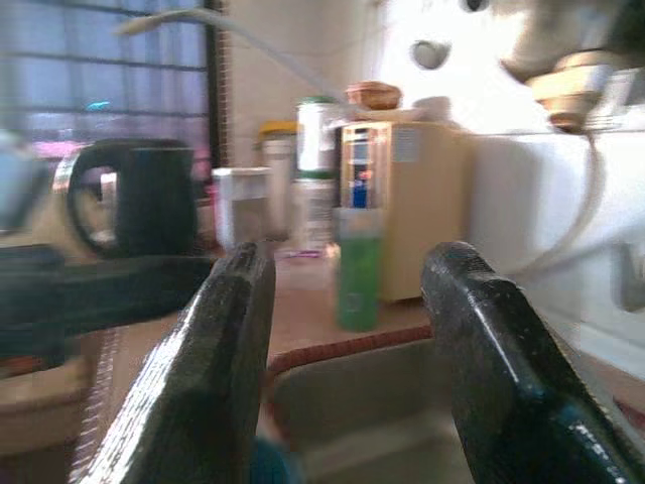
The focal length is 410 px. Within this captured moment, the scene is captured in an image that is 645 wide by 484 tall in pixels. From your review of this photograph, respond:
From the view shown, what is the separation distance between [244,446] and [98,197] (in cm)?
65.9

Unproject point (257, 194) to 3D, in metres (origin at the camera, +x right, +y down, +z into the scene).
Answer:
(-0.146, -0.095, 0.897)

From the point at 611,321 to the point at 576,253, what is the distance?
88mm

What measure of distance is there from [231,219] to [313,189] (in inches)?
7.47

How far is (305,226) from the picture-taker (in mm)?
886

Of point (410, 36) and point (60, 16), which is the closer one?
point (410, 36)

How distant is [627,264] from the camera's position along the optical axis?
398 millimetres

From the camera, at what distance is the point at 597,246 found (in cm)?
48.9

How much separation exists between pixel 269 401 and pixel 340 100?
1.528ft

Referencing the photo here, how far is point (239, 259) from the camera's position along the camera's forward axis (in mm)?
83

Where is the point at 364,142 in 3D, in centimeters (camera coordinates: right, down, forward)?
(6.3, -14.6, 63.2)

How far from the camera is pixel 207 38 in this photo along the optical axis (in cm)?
106.0

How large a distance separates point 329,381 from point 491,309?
1.563 feet

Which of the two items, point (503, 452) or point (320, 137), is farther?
point (320, 137)

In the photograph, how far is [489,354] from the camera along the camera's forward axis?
0.213 ft

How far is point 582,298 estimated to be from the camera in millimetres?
511

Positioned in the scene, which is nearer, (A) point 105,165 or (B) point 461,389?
(B) point 461,389

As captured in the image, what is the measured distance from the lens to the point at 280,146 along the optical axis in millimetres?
1058

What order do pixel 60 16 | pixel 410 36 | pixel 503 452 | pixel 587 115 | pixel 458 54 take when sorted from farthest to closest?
pixel 60 16 > pixel 410 36 > pixel 458 54 > pixel 587 115 > pixel 503 452

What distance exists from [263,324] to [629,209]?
51.7 centimetres

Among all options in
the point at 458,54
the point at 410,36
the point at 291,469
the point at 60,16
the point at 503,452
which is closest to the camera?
the point at 503,452

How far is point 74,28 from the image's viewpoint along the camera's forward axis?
1.099 m

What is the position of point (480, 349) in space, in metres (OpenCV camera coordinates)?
(0.026, 0.019, 0.068)
